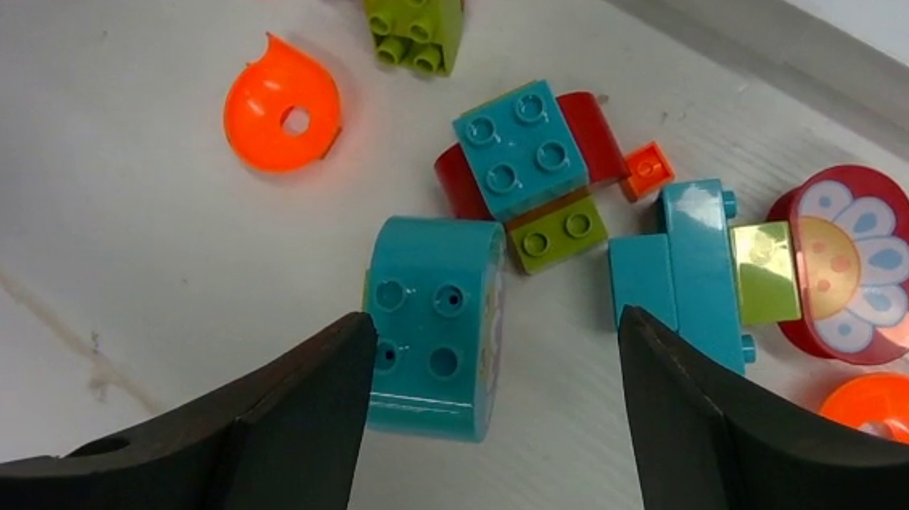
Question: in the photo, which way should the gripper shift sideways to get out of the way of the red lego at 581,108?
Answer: left

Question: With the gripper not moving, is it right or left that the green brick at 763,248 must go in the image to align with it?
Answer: left

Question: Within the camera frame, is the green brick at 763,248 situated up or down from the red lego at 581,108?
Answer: down

